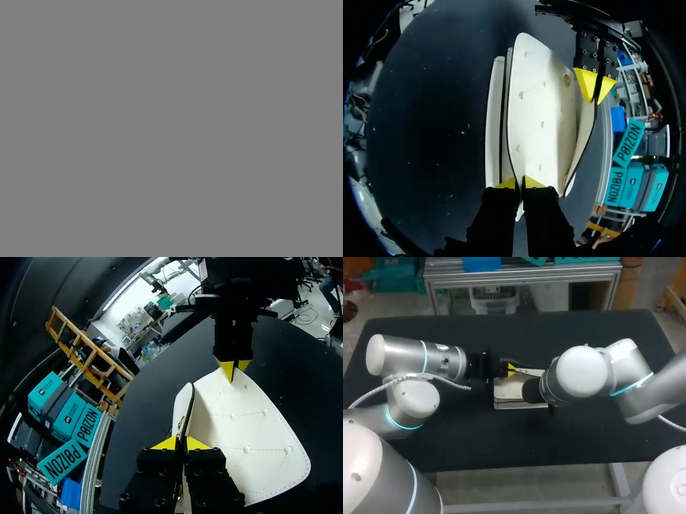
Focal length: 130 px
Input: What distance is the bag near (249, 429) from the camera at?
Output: Approximately 0.4 feet
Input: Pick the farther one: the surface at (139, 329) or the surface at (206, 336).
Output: The surface at (139, 329)
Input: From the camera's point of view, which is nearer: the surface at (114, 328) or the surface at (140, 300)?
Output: The surface at (140, 300)
